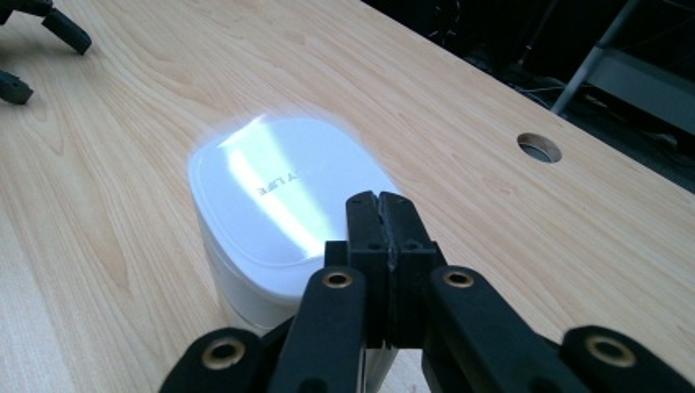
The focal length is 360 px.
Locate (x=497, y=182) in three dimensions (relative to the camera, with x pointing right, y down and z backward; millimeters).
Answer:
(147, -13, -347)

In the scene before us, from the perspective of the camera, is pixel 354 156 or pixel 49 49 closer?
pixel 354 156

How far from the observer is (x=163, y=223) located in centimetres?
25.3

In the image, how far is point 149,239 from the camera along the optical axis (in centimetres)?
24.3

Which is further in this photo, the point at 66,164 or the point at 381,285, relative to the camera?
the point at 66,164

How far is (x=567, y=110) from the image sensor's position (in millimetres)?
1931

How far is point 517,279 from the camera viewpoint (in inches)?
10.78

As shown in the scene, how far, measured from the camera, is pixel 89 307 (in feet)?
0.681

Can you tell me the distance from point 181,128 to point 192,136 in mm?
16

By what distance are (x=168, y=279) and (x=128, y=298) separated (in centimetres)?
2.4

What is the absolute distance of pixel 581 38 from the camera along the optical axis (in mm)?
1945

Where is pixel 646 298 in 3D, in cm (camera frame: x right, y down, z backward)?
(24.0, 8.2, -28.3)

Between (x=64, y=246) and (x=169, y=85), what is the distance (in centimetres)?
19.4

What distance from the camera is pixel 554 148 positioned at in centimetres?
40.8

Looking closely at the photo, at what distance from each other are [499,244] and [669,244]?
0.179m

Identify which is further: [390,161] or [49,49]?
[49,49]

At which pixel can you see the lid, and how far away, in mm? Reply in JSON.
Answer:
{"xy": [279, 187], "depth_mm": 129}

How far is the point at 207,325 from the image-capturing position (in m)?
0.211

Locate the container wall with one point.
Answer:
[238, 295]
